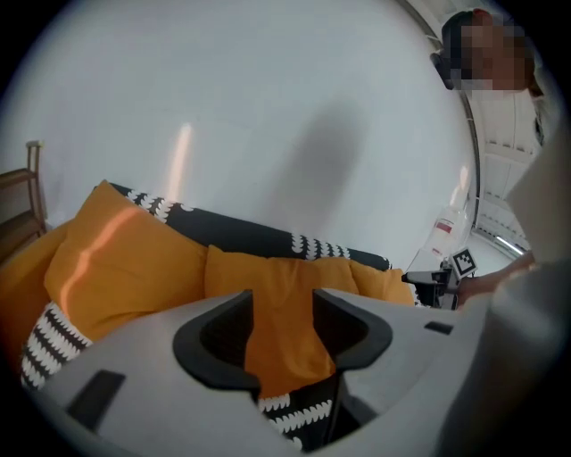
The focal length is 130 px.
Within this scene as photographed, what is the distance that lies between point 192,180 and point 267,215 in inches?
10.76

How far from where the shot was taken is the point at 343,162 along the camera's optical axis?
18.27 inches

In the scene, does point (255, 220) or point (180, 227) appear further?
point (255, 220)

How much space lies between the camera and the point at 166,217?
1.028 feet

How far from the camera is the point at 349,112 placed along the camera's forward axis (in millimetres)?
394

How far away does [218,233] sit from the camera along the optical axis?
1.215 ft

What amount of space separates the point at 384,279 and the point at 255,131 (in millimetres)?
800

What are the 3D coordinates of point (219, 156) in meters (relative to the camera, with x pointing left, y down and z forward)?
(0.203, -0.212, 0.361)

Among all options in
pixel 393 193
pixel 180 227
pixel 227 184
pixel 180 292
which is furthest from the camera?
pixel 393 193

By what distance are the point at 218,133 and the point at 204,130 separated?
4.3cm

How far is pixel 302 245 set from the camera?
1.599ft

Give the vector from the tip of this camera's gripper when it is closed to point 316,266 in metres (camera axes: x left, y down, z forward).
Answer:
(-0.097, 0.085, 0.329)

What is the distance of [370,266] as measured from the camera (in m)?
0.64

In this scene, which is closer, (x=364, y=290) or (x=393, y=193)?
(x=364, y=290)

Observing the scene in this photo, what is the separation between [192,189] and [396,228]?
1069mm

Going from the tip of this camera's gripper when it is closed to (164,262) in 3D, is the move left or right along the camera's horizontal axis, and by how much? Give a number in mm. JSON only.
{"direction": "left", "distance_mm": 274}

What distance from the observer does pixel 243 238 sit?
399 millimetres

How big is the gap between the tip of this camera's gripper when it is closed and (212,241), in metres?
0.32

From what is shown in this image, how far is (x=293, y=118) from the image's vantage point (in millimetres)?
368

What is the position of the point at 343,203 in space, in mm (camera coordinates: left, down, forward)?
(-241, -92, 531)

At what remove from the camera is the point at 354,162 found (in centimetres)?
47.5

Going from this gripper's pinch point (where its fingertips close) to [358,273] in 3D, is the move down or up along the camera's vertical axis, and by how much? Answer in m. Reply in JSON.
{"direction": "down", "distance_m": 0.144}

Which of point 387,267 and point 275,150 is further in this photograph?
point 387,267

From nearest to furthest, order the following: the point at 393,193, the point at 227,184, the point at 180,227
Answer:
the point at 180,227 < the point at 227,184 < the point at 393,193

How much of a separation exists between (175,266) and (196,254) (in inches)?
2.40

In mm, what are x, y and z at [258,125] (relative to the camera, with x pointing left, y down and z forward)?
(83, -310, 354)

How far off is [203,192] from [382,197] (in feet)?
2.53
